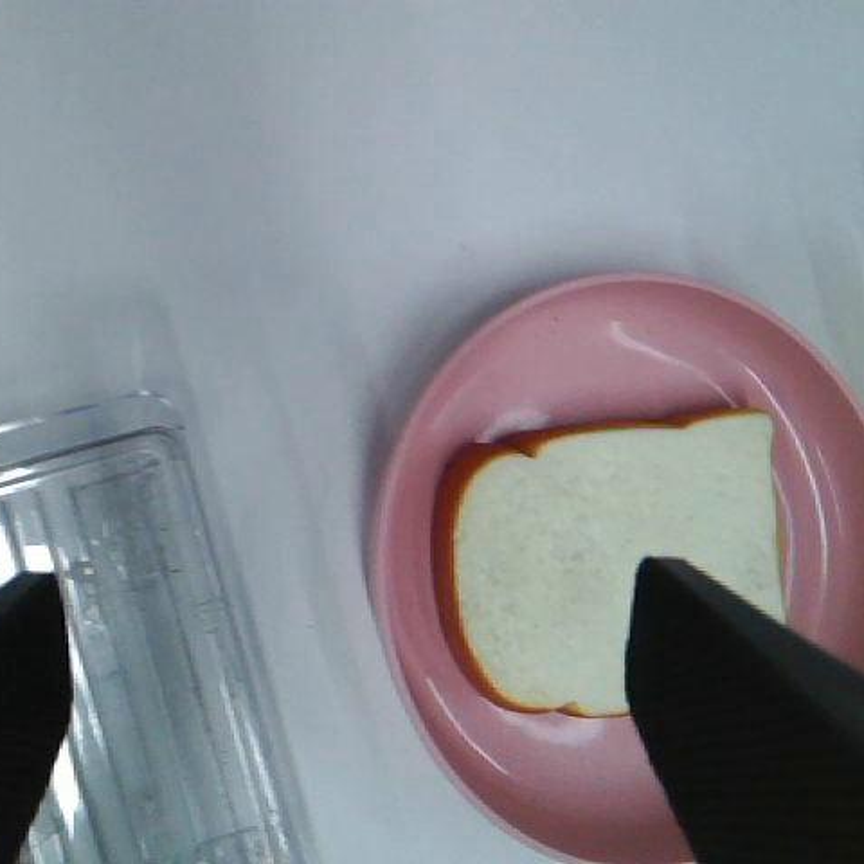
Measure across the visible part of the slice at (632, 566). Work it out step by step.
True size ≈ 13.2 cm
Edges: (438, 588), (778, 551)
Apparent size = √((778 - 438)² + (588 - 551)²) = 342 px
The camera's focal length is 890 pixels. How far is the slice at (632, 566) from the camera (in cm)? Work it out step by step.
Distance = focal length · true size / apparent size = 890 · 13.2 / 342 = 34.4 cm
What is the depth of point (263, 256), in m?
0.321
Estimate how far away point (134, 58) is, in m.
0.313
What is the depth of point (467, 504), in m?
0.312
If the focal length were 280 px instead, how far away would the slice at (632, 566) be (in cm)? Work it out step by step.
Distance = focal length · true size / apparent size = 280 · 13.2 / 342 = 10.8 cm
